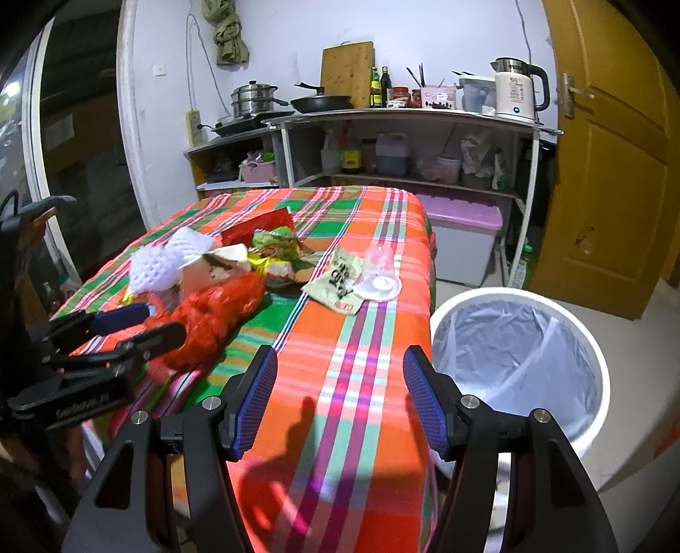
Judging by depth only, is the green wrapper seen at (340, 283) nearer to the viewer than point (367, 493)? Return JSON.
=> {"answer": false}
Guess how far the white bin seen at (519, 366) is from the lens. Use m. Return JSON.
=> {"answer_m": 0.318}
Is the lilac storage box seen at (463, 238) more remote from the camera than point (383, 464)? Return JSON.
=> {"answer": true}
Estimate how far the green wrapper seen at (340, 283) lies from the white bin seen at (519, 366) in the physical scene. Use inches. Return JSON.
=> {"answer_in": 12.2}
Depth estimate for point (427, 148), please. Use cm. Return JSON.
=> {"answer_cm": 114.2}
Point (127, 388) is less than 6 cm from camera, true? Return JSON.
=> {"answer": false}
